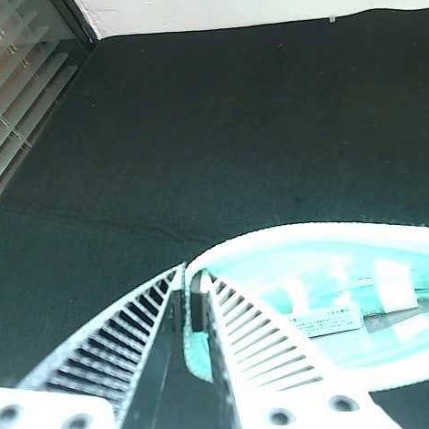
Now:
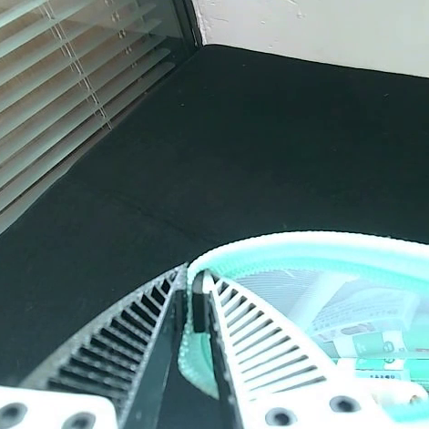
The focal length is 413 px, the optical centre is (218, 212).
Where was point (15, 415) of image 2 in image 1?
on the gripper
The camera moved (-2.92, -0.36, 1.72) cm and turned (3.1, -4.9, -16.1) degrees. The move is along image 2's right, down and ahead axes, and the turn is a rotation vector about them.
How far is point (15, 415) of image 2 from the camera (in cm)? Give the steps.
Same point in image 1: it moves with the camera, so can't triangulate
Depth by eye ≈ 6.8 cm
